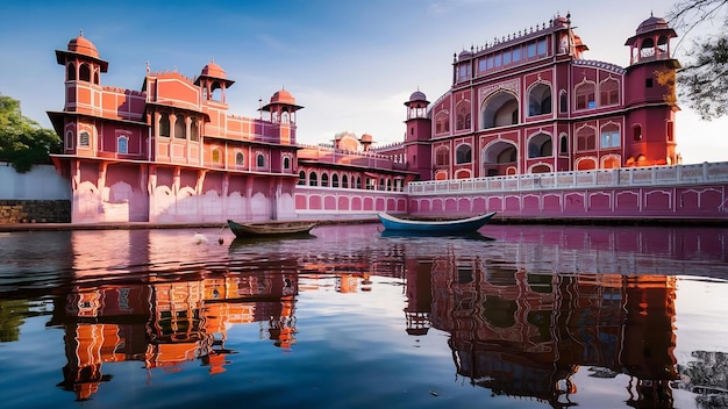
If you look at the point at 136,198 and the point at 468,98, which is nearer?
the point at 136,198

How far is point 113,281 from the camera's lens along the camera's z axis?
251 inches

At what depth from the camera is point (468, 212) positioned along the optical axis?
36562 millimetres

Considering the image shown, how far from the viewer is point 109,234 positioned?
19.1 meters

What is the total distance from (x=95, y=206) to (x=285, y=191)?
12873 mm

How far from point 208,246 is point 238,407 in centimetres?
1089

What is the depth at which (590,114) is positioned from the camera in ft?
112

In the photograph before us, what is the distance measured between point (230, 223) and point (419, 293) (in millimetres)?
10838

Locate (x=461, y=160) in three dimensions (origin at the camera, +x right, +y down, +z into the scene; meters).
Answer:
(9.62, -4.32, 42.12)

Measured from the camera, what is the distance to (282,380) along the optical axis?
2.72 m

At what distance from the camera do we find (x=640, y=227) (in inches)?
993

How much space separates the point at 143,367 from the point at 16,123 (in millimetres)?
37450

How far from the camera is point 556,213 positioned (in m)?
31.7

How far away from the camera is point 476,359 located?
3.10 meters

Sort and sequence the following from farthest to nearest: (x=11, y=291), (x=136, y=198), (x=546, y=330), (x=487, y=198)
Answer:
(x=487, y=198) > (x=136, y=198) > (x=11, y=291) > (x=546, y=330)

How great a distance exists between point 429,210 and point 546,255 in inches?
1158

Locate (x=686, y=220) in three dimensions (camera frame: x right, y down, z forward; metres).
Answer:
(18.54, 0.90, 24.42)

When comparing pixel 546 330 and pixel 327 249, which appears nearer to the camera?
pixel 546 330

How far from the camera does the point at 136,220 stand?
26.8m

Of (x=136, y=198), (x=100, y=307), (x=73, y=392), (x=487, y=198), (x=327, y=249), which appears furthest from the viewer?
(x=487, y=198)

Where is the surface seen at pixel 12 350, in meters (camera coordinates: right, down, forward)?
(-2.78, 1.15, 3.36)

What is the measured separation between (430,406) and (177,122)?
94.4ft

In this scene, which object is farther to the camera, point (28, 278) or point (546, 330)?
point (28, 278)
